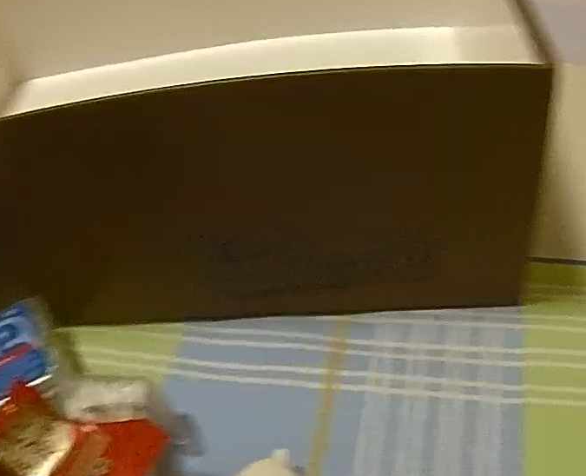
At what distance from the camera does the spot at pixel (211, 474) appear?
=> 229 mm
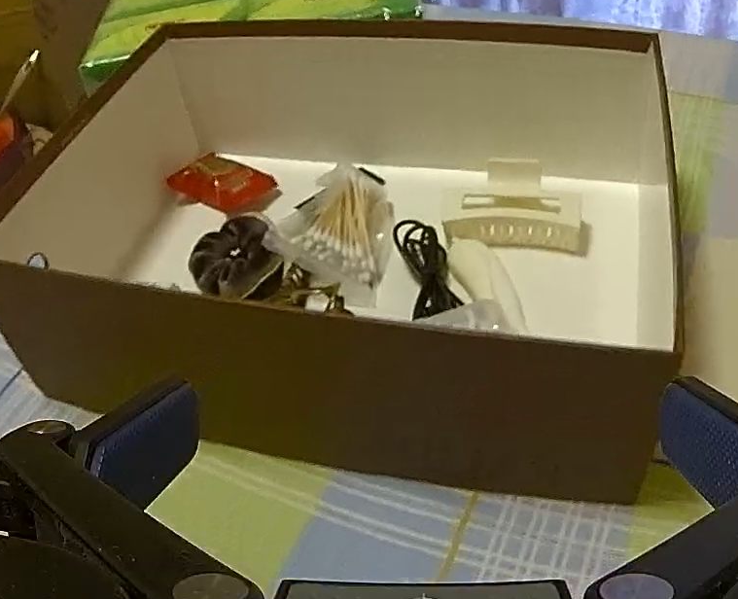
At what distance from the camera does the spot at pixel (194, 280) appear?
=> 462 mm
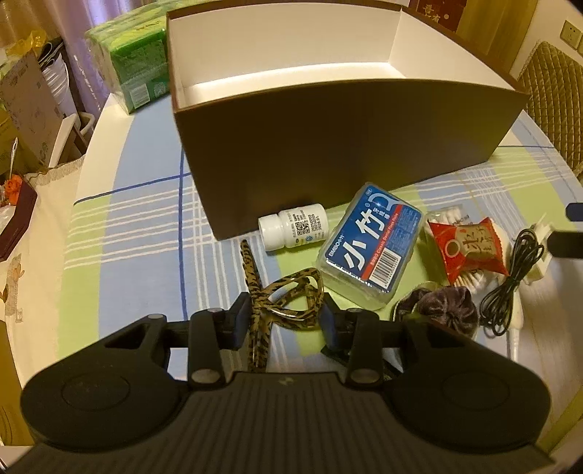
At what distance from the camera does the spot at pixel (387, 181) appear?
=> 220 mm
